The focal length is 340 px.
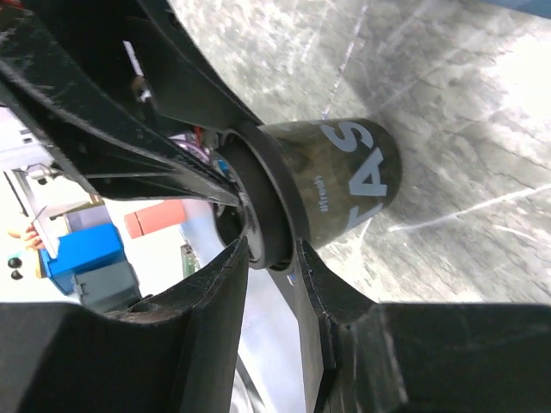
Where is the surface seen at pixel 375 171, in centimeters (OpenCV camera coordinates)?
(5.3, -1.9, 19.2)

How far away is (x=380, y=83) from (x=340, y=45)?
1.71 inches

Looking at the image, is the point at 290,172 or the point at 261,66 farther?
the point at 261,66

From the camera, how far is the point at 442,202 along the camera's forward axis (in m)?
0.198

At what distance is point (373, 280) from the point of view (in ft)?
0.913

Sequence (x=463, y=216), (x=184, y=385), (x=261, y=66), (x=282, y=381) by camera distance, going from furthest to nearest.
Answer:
(x=282, y=381) → (x=261, y=66) → (x=463, y=216) → (x=184, y=385)

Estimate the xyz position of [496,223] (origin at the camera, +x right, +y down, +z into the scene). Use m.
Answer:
(0.111, 0.010, 0.174)

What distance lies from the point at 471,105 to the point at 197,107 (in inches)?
5.85

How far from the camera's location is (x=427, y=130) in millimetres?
191

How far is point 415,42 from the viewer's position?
18.1 centimetres

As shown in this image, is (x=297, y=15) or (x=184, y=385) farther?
(x=297, y=15)

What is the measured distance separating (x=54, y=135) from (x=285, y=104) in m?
0.200

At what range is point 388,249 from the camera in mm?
251

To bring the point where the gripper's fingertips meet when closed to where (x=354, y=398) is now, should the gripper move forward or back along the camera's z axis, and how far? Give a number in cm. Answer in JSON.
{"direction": "back", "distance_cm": 10.5}

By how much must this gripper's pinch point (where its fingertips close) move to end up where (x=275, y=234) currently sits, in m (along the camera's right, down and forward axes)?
(0.002, -0.004, 0.014)

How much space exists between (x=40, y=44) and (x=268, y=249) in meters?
0.121

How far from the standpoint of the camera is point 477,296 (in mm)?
198

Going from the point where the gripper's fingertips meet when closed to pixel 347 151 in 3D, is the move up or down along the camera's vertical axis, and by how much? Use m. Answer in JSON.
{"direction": "up", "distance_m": 0.047}

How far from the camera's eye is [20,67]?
0.370 feet

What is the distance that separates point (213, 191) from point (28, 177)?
96.2 centimetres

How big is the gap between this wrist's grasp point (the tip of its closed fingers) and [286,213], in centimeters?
2.1

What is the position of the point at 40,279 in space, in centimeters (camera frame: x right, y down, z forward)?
(-166.5, 51.4, 230.9)

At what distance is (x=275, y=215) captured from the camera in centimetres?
16.1

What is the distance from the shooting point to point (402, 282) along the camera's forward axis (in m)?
0.249

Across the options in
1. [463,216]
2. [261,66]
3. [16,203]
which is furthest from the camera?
[16,203]

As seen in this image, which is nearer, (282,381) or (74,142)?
(74,142)

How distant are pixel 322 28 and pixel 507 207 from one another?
16.6 centimetres
